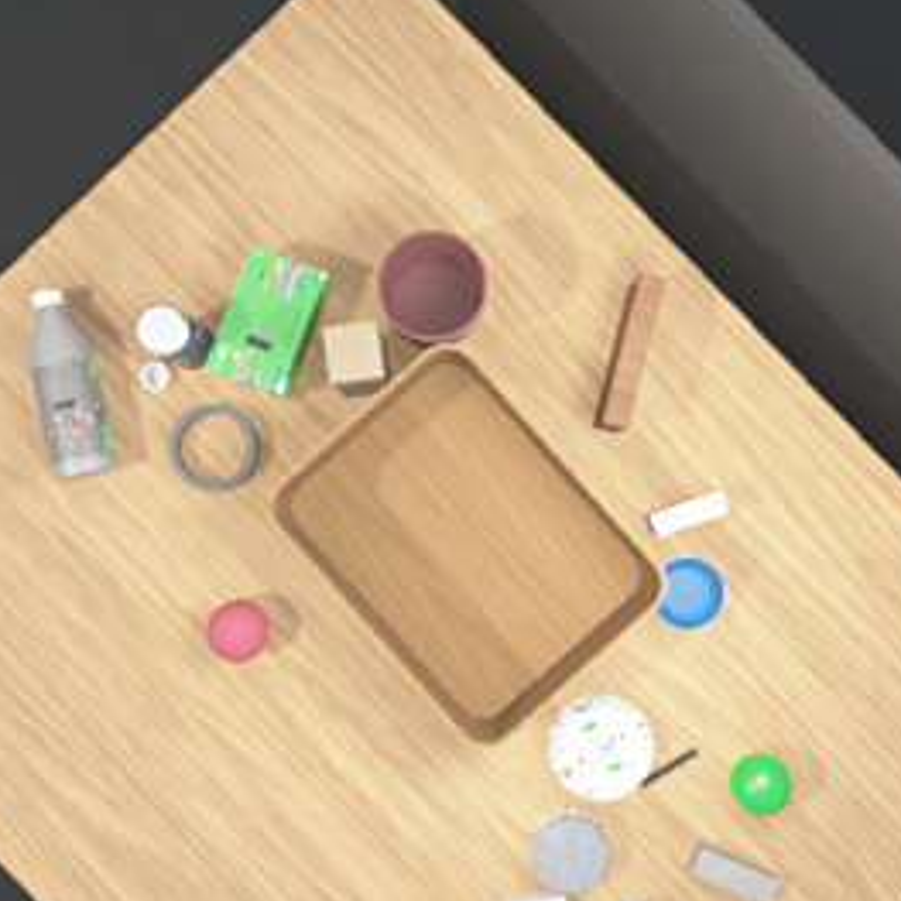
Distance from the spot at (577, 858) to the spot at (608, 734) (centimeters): 13.4 centimeters
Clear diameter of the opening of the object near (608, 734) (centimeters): 11.0 centimeters
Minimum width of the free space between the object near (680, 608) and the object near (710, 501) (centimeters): 3.3 centimeters
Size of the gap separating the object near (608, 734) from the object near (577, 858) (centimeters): 1.8 centimeters
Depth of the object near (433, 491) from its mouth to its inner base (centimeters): 12.8 centimeters
